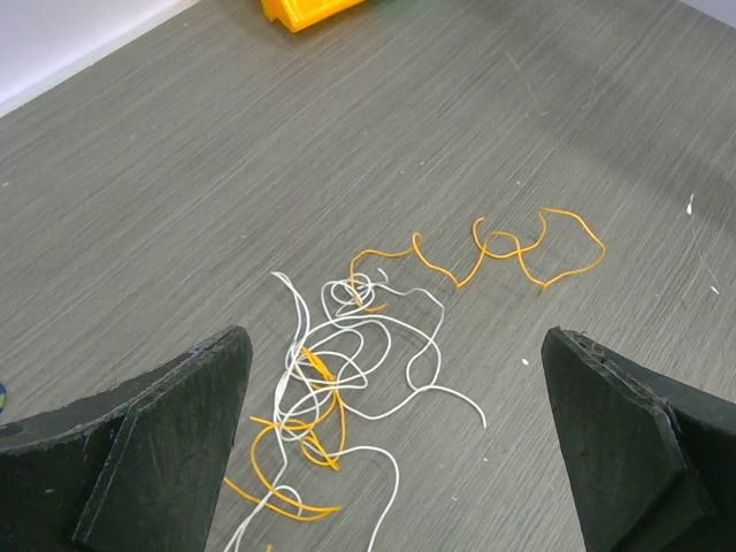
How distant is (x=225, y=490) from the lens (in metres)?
0.342

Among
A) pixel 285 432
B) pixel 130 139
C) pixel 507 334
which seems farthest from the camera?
pixel 130 139

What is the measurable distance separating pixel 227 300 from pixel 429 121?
0.846 feet

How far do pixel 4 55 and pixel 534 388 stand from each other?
1.866 ft

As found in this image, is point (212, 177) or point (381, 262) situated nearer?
point (381, 262)

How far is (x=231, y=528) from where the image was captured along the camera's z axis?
13.05 inches

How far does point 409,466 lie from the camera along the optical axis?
1.134 ft

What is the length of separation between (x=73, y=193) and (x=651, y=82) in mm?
586

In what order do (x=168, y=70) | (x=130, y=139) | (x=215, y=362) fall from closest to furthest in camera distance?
(x=215, y=362), (x=130, y=139), (x=168, y=70)

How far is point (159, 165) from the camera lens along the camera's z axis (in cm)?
46.8

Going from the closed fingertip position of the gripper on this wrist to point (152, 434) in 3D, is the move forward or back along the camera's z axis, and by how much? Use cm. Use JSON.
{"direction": "back", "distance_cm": 5.6}

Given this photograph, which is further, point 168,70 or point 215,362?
point 168,70

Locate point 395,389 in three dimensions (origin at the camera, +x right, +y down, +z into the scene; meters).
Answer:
(0.021, 0.085, 0.371)

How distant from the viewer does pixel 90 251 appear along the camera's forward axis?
1.405ft

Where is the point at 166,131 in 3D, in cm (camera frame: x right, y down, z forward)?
(-18.9, -13.6, 48.6)

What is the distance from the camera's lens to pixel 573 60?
529mm

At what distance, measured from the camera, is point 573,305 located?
39.7 centimetres

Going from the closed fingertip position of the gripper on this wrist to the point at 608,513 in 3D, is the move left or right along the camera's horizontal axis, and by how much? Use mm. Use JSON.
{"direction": "right", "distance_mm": 40}

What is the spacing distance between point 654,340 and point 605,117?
242 millimetres

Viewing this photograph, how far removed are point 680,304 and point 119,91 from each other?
55.9 centimetres

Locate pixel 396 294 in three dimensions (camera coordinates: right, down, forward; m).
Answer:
(0.024, 0.016, 0.405)

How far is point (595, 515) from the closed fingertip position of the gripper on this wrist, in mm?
68

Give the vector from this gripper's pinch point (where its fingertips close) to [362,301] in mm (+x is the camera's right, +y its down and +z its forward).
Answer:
(-14, 2, 253)

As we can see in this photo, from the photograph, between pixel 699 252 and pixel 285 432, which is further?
pixel 699 252

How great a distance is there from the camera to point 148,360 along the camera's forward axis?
1.264ft

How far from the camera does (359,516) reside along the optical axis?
0.332 m

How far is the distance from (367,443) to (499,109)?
1.144ft
